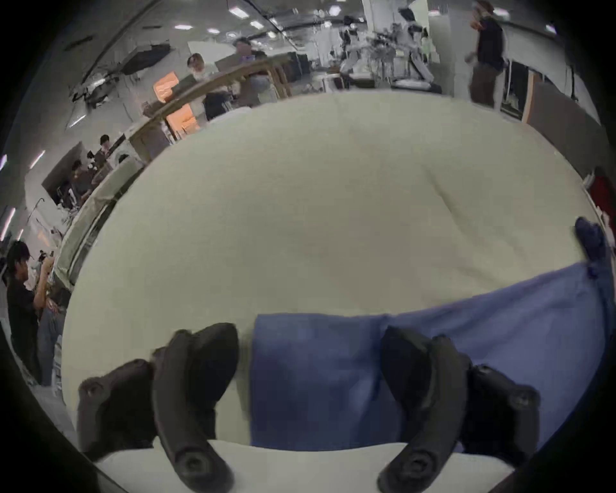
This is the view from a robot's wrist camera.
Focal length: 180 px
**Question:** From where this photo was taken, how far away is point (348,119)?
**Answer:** Depth: 0.297 m.

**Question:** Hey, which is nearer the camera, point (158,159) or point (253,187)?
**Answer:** Point (253,187) is in front.

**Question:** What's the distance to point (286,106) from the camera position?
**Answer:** 0.463 m, roughly.

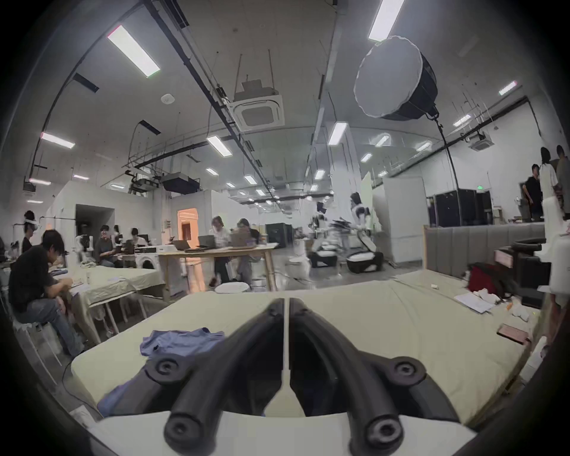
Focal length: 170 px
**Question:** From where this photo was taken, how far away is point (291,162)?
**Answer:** Depth: 8.066 m.

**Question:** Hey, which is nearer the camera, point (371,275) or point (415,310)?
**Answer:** Point (415,310) is in front.

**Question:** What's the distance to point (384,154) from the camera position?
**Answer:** 6.672 m, roughly.

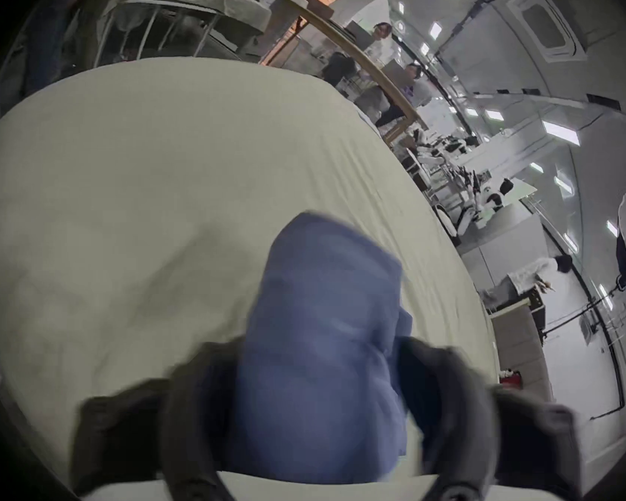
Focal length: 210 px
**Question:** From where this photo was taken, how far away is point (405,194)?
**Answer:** Depth: 0.678 m.

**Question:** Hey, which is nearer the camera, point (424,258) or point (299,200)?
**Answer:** Point (299,200) is in front.

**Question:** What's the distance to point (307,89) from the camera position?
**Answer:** 0.522 m, roughly.

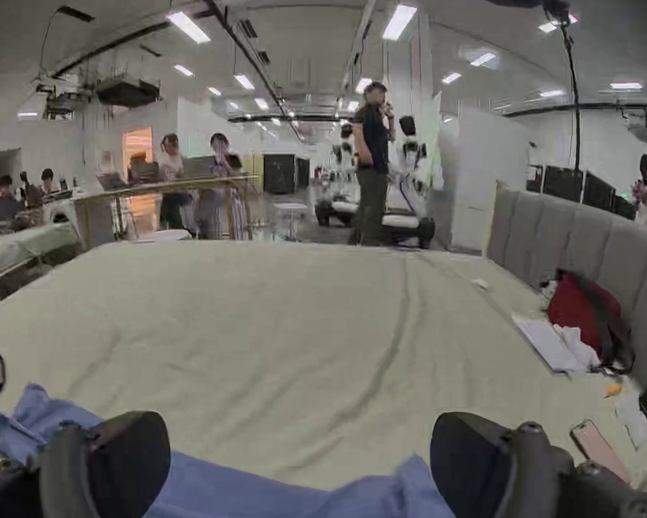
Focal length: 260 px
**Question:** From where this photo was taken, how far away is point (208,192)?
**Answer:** Depth: 2.423 m.

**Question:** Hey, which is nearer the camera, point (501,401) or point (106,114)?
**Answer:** Point (501,401) is in front.

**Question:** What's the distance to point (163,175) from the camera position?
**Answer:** 2.071 m, roughly.

